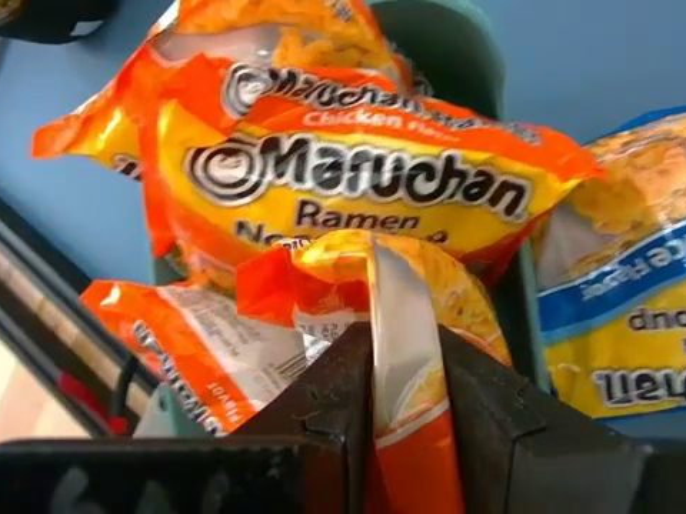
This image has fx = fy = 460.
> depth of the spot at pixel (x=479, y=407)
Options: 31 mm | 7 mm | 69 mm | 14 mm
69 mm
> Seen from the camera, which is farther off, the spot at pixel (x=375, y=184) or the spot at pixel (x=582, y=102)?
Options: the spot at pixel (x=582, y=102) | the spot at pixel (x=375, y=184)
the spot at pixel (x=582, y=102)
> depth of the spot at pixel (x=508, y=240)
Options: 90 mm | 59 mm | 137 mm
137 mm
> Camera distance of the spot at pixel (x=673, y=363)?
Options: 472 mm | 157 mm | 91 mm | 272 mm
157 mm
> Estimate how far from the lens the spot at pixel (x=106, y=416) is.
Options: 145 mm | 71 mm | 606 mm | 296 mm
296 mm
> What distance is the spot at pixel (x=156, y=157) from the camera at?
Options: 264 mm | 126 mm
126 mm
